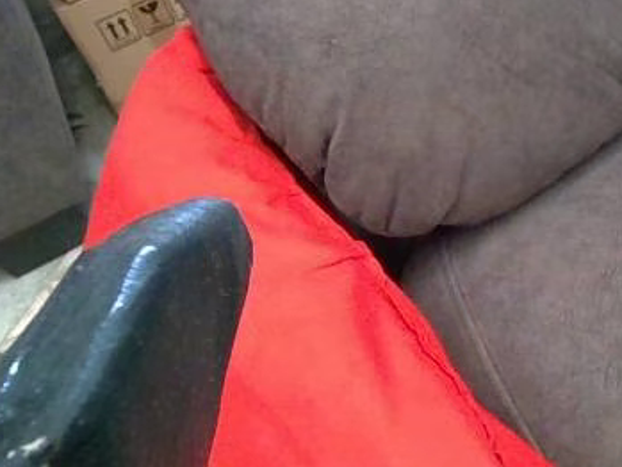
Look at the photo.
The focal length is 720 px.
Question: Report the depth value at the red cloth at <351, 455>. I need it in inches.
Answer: 9.0 in.

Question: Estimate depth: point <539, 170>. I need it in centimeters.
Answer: 31.8 cm.

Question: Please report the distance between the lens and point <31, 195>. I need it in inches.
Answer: 37.3 in.

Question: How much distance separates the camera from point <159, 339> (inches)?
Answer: 2.8 in.

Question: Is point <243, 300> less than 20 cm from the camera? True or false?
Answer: True.

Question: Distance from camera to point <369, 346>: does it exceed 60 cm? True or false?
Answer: False.

